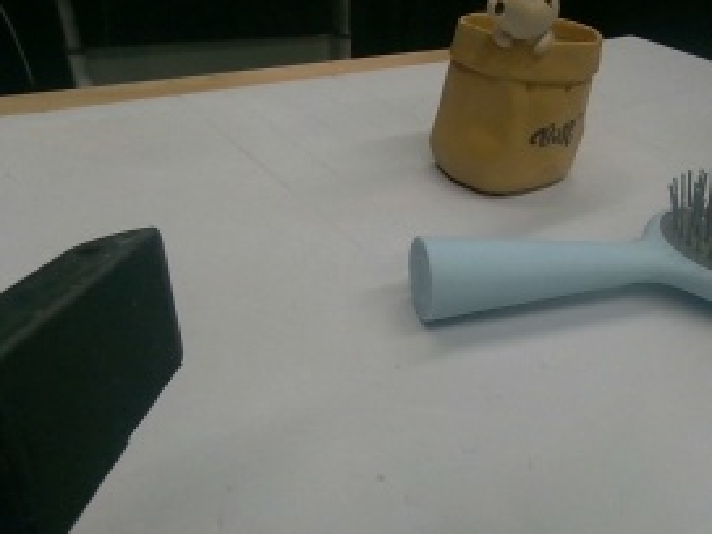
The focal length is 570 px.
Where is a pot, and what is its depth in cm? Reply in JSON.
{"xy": [519, 106], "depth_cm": 27.3}
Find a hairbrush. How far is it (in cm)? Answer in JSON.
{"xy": [605, 249], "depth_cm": 22.4}
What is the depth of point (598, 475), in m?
0.163
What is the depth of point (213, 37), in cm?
165.6
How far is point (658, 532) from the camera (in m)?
0.149
